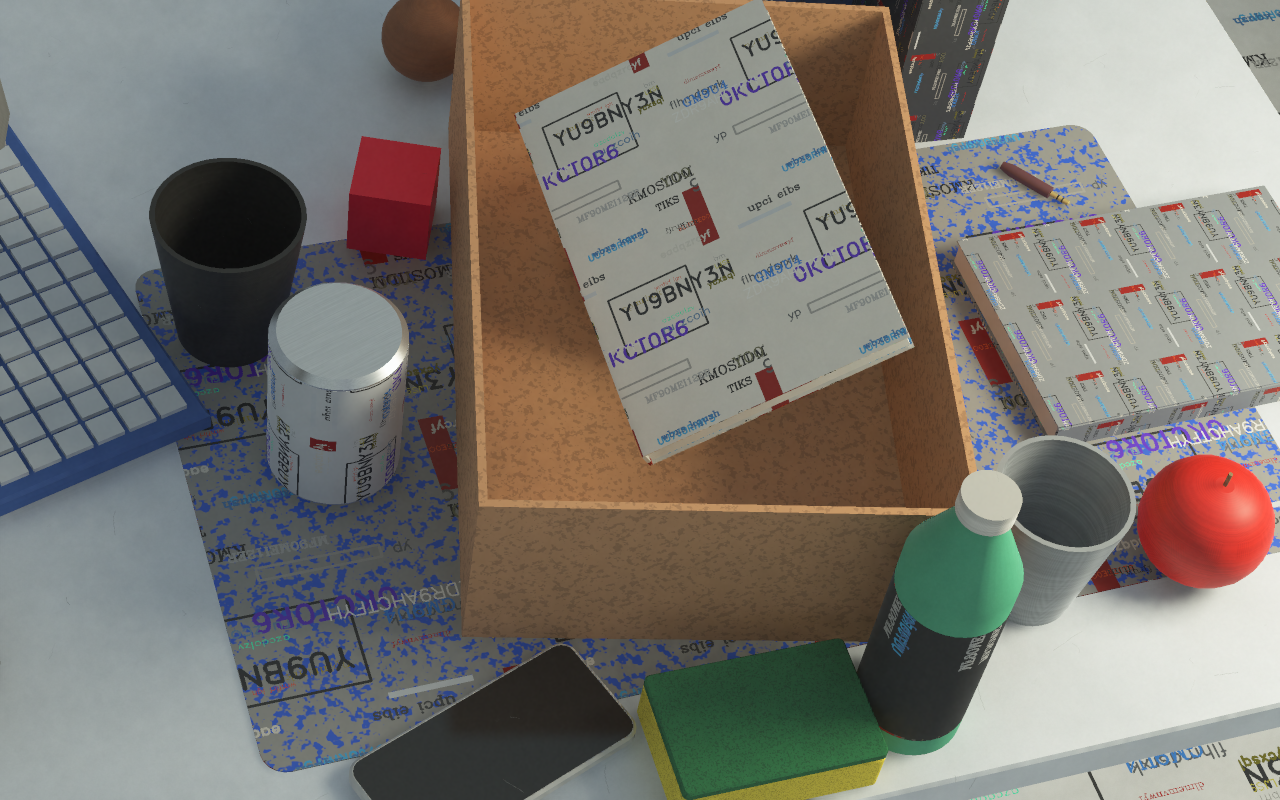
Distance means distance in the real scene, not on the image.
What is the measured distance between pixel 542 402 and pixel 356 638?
0.631ft

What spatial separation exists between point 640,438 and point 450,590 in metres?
0.136

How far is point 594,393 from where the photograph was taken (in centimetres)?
140.8

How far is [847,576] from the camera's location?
50.23 inches

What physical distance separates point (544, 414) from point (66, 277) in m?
0.286

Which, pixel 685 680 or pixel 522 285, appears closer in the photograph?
pixel 685 680

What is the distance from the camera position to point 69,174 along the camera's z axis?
1.466 metres

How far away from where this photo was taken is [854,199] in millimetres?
1531

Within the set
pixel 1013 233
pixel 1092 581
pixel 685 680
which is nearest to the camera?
pixel 685 680

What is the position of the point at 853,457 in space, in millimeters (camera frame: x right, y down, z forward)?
(124, 33, 1403)

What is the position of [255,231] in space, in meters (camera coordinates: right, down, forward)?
(-0.221, -0.097, 1.389)

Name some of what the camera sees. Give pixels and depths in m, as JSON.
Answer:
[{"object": "bottle", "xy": [943, 615], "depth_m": 1.187}, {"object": "sponge", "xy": [763, 726], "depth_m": 1.247}]

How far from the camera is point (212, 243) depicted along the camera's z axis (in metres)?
1.394

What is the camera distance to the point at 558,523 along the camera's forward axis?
122.0 cm

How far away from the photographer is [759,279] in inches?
50.92

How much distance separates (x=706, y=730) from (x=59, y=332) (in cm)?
43.8

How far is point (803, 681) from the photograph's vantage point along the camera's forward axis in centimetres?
126.8

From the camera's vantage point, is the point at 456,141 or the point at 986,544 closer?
the point at 986,544
